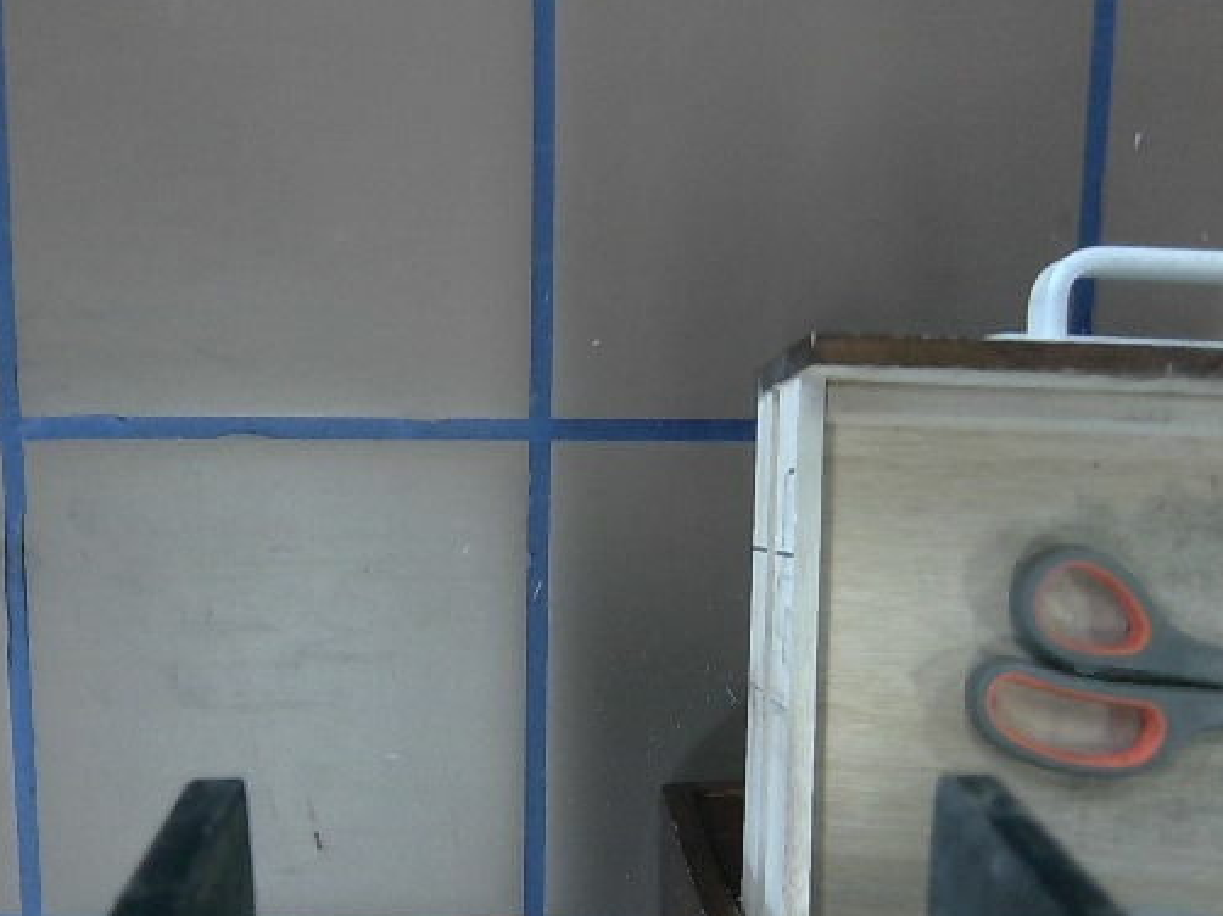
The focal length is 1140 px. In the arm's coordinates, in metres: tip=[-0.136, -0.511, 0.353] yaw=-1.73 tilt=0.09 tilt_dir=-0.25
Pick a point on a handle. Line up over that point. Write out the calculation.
Handle: pixel (1065, 722)
Going straight down, the gripper lands at: (546, 506)
Gap right in the picture ≈ 0.180 m
Gap up in the picture ≈ -0.065 m
Picture right, in the arm's axes = (cos(yaw), sin(yaw)) = (cos(-1.73), sin(-1.73)) = (-0.159, -0.987)
Picture up, in the arm's axes = (-sin(yaw), cos(yaw)) = (0.987, -0.159)
Move = gap right × picture right + gap up × picture up = 0.180 × (-0.159, -0.987) + (-0.065) × (0.987, -0.159) = (-0.093, -0.167) m
Target = tip + move = (-0.136, -0.511) + (-0.093, -0.167) = (-0.229, -0.678) m
Length of the move = √((-0.093)² + (-0.167)²) = 0.191 m
Lined up before moving (within 0.02 m)? 0.191 ≥ 0.02, so no
